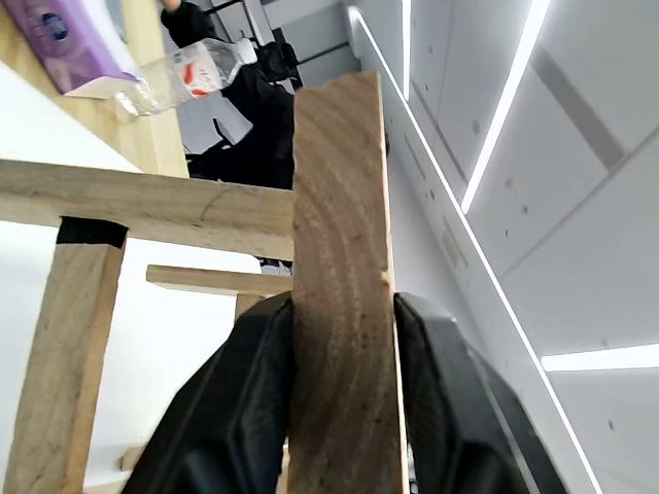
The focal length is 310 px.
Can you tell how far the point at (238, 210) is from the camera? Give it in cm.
10.7 cm
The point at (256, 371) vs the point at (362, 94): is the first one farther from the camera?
no
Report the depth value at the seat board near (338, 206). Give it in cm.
9.7 cm
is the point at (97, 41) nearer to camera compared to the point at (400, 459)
no
